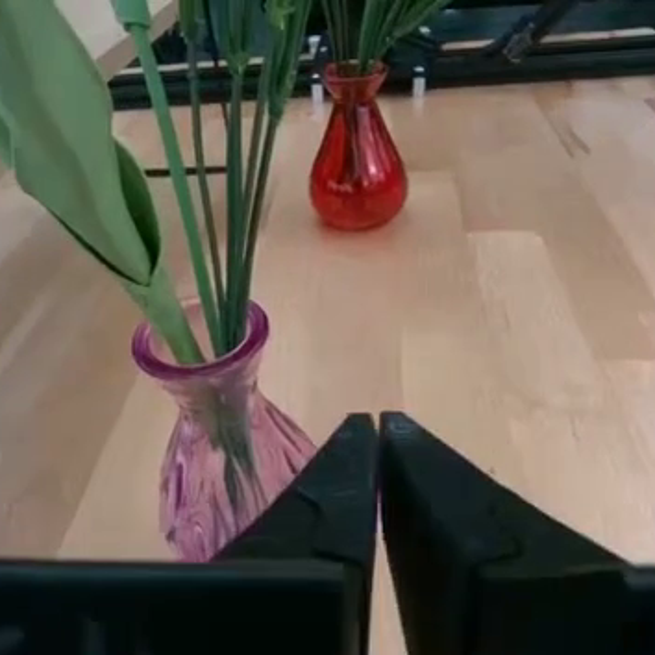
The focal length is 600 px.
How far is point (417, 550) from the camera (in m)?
0.076
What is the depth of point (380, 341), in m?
0.330
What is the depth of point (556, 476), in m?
0.251
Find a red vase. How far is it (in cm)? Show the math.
Pixel: (358, 174)
Opposite edges: (358, 76), (358, 230)
Size in pixels = 230 − 76 = 154 px
Physical size ≈ 9.8 cm
Distance = focal length × physical size ÷ size in pixels = 600 × 9.8 ÷ 154 = 38.2 cm
